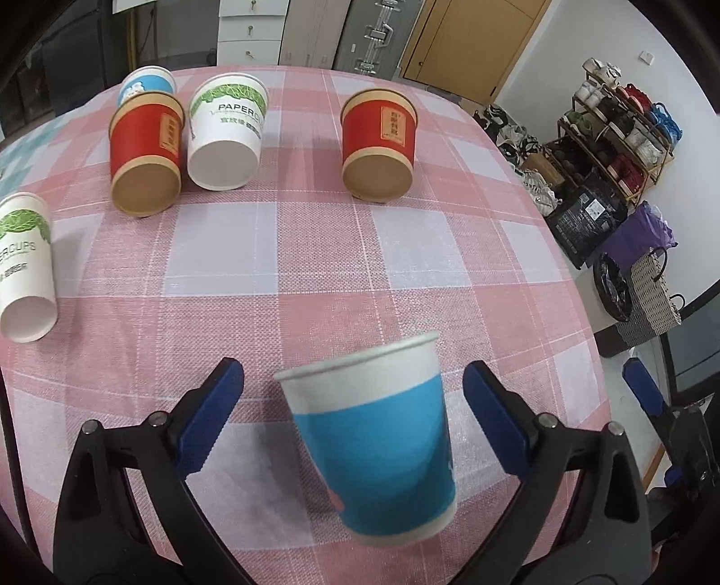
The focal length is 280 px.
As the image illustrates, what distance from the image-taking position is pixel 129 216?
0.16 metres

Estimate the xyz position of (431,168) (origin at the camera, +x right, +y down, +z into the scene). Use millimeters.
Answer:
(84, -123, 273)

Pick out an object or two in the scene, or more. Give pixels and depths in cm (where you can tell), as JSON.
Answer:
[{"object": "white cup", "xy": [225, 131], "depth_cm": 14.9}, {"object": "blue paper cup", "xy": [374, 450], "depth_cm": 8.0}, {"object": "pink checked tablecloth", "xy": [315, 252], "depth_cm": 18.4}, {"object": "shoe rack", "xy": [630, 117]}]

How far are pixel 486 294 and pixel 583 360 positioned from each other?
15.2cm

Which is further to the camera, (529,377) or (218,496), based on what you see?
(529,377)

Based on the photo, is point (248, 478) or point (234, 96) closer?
point (248, 478)

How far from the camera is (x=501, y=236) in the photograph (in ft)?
0.82

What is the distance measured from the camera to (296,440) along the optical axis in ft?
0.41

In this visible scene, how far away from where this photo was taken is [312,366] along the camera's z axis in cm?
8.5

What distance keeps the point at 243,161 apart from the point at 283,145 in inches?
3.06

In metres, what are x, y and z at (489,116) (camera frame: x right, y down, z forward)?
(1.088, -1.325, 1.726)

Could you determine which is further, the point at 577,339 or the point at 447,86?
the point at 447,86

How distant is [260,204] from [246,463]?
17.1 centimetres

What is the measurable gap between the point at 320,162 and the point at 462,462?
26.0 cm

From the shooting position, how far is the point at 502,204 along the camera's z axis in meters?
0.28

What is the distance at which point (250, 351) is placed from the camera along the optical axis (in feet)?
0.47

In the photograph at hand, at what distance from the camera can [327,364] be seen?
0.275 ft

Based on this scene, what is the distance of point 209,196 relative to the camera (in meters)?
0.18
